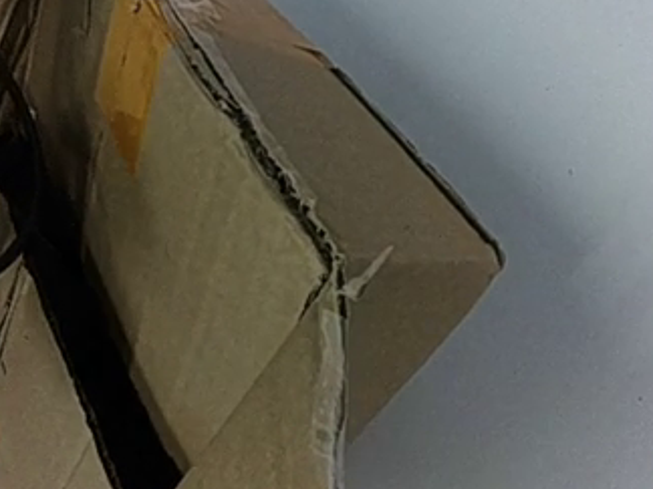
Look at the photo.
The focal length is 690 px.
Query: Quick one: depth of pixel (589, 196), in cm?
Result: I'd estimate 30.4 cm.
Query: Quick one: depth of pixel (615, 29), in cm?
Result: I'd estimate 32.6 cm.
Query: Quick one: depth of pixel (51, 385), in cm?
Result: I'd estimate 25.0 cm.
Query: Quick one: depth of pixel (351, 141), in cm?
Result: I'd estimate 18.9 cm.
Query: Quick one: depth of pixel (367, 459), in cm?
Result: I'd estimate 30.5 cm.
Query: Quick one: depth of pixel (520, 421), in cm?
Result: I'd estimate 28.3 cm.
